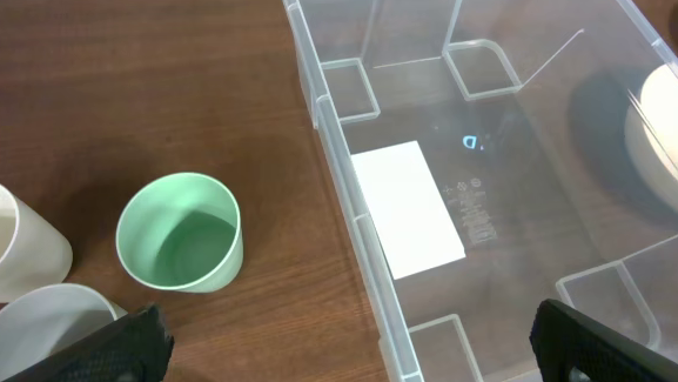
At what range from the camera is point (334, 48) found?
0.401 meters

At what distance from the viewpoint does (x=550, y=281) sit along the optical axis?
0.338 meters

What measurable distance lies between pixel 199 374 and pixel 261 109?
0.801 feet

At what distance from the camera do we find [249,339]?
303 millimetres

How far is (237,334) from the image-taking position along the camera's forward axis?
30.4cm

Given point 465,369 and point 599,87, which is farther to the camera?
point 599,87

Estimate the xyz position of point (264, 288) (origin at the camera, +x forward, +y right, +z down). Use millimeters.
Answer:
(320, -61, 81)

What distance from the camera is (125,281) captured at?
31.4cm

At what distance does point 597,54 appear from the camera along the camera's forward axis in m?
0.330

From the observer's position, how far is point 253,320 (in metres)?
0.309

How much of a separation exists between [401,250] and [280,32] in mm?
283

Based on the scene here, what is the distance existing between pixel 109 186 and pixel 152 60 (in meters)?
0.147

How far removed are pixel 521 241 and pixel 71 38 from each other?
50.6 cm

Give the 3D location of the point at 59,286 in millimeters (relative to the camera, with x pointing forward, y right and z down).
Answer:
(228, -163, 56)

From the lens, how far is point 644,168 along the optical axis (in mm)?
318

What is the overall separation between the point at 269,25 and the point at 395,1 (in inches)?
6.22

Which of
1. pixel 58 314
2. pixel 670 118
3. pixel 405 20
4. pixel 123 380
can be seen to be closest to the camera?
pixel 123 380

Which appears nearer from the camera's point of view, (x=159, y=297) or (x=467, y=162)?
(x=159, y=297)

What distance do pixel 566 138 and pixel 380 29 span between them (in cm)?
22.2

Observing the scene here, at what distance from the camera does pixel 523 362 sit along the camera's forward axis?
1.012 feet

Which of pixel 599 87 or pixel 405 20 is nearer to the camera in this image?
pixel 599 87

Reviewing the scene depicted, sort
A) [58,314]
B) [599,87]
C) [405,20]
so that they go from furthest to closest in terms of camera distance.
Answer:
[405,20] → [599,87] → [58,314]

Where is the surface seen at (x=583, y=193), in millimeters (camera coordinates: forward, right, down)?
(377, 249, 2)
